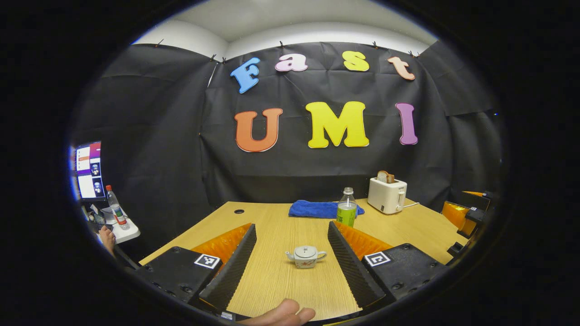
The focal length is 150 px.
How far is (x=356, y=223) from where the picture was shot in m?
0.477

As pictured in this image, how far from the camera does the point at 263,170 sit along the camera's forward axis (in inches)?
30.41

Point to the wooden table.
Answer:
[281, 280]

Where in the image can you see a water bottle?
(346, 207)

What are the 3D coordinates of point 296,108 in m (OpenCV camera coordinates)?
(0.047, -0.363, 0.751)

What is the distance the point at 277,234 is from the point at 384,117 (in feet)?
2.760

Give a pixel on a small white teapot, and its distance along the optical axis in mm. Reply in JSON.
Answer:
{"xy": [306, 256], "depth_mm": 256}

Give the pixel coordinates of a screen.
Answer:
(89,170)

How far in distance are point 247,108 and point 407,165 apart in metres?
1.048

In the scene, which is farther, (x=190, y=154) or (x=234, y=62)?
(x=234, y=62)

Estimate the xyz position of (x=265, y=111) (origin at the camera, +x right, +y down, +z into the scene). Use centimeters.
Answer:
(-13.2, -36.5, 79.3)

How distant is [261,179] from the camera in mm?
776

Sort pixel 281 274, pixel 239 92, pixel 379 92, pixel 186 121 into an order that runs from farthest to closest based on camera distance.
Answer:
pixel 239 92, pixel 186 121, pixel 379 92, pixel 281 274

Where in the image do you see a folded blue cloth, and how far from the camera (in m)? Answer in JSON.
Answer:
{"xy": [317, 208], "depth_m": 0.609}

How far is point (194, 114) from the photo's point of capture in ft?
2.524

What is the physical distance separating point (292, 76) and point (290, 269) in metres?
1.048

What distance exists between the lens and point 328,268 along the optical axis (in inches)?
10.27

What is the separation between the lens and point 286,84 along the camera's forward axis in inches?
30.22

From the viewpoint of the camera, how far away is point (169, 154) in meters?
0.623

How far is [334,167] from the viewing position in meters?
0.707

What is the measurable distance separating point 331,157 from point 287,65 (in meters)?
0.758

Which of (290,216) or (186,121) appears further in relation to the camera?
(186,121)

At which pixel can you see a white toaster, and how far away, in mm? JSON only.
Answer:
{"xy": [386, 194], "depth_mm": 492}
